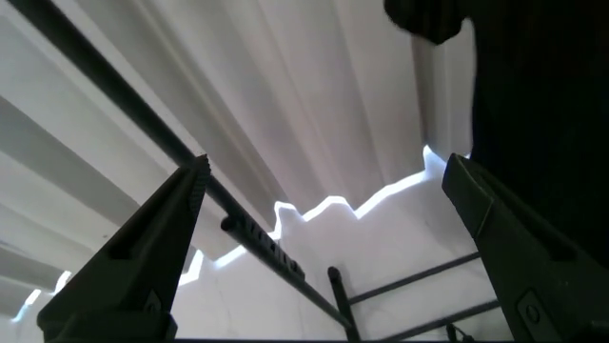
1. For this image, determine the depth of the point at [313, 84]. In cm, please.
~79.7cm
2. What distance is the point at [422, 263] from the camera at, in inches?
~38.6in
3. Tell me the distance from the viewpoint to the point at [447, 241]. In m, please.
~0.994m
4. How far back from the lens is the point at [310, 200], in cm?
~115.4cm
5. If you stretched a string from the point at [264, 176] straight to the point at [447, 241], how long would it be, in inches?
~25.1in
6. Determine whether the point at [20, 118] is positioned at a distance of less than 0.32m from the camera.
No
